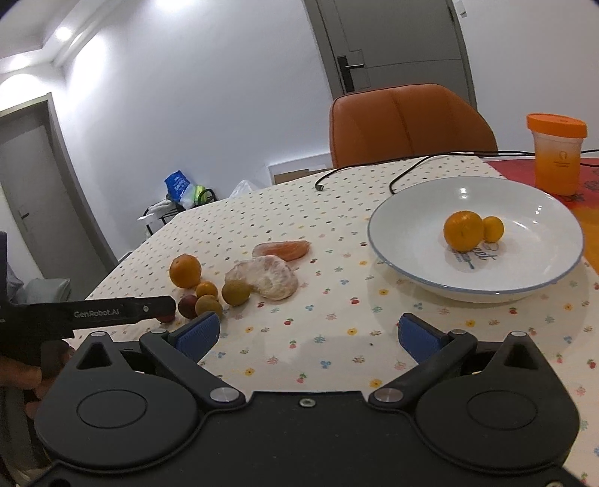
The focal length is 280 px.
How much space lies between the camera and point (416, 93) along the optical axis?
642mm

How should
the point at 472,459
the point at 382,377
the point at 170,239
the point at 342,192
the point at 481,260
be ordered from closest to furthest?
the point at 472,459
the point at 382,377
the point at 481,260
the point at 342,192
the point at 170,239

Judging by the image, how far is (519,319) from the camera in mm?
155

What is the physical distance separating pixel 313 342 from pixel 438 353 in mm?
138

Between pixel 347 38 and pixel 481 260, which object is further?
pixel 347 38

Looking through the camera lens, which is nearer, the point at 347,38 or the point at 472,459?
the point at 472,459

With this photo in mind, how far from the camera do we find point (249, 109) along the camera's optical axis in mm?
1634

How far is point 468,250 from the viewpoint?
0.223 meters

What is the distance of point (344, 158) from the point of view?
581mm

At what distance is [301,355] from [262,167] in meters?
1.774

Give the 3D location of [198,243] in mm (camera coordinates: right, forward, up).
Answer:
(-181, 440, 7)

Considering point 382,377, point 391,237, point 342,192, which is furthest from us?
point 342,192

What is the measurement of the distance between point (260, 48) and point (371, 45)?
2.243ft

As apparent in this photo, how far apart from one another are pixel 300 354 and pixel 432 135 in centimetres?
68.4

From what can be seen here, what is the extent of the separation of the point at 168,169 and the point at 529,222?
7.375ft

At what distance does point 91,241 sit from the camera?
2201mm

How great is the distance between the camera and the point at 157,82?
5.176 ft

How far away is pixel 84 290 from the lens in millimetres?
2043

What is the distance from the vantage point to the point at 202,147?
5.944 ft

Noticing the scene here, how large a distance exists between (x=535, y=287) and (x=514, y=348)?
9.6 centimetres

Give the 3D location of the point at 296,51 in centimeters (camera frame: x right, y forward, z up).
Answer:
(-6.7, 139.2, 118.7)

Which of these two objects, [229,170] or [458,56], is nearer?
[458,56]

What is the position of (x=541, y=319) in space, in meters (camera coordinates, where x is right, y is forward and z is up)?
(0.170, 0.146, -0.052)
